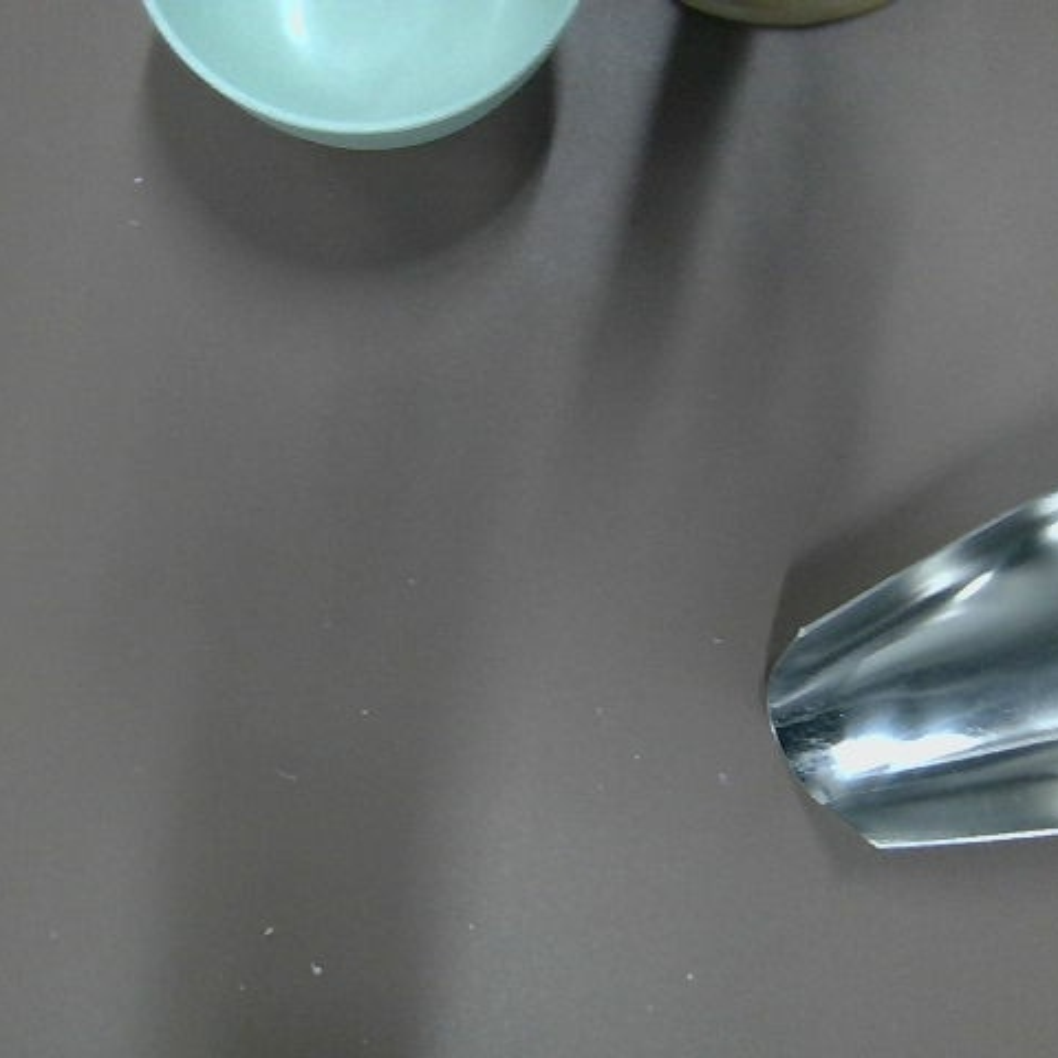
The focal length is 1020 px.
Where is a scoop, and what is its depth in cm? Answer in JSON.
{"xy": [968, 704], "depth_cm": 30.5}
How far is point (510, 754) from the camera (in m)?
0.325
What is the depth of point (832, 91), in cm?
32.5
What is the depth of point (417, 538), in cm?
32.7
